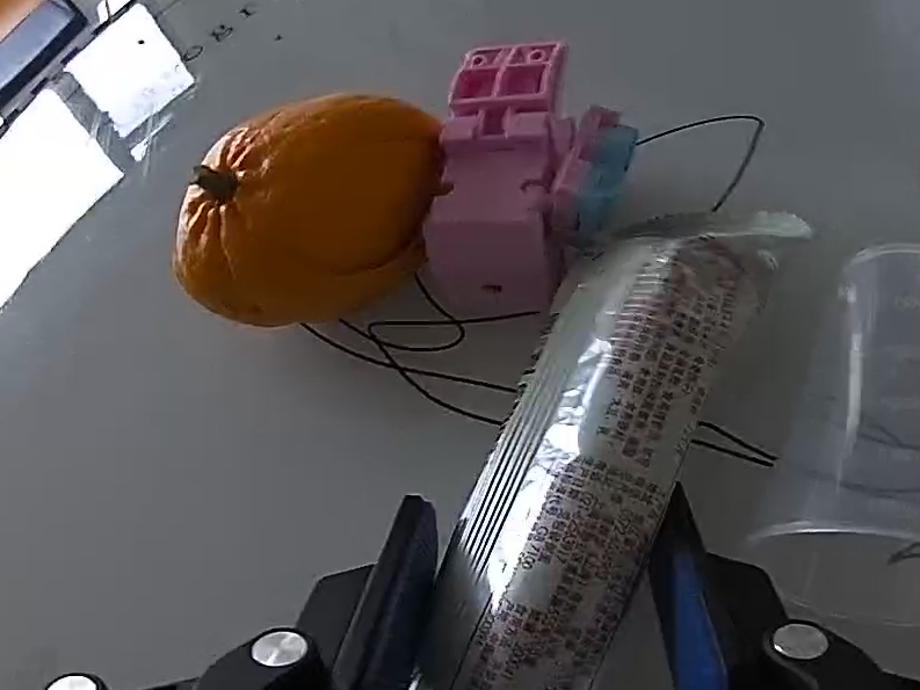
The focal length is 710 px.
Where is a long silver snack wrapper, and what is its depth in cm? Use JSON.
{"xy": [543, 559], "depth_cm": 9.5}
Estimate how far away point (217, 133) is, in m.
0.23
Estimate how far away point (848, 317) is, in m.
0.14
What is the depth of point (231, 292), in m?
0.14
